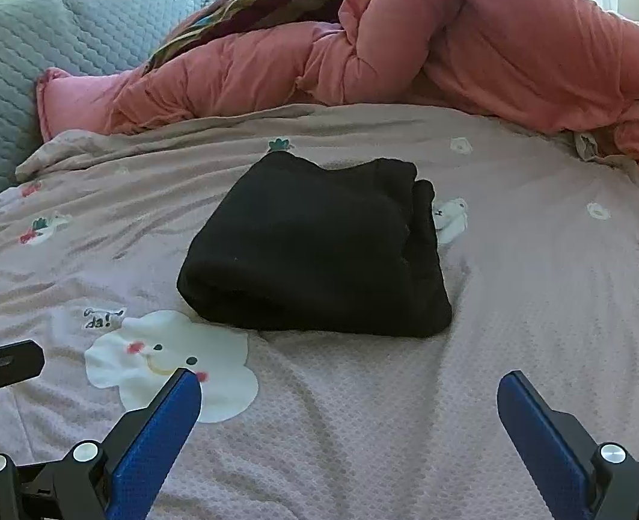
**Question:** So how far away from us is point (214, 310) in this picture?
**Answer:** 26.6 cm

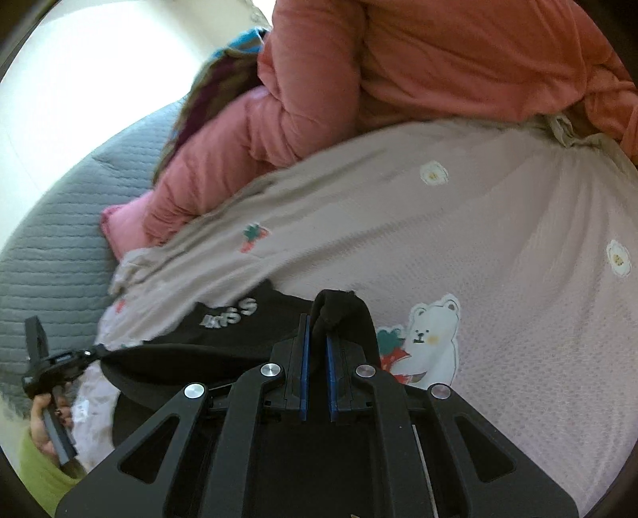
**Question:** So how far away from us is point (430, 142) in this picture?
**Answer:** 28.5 cm

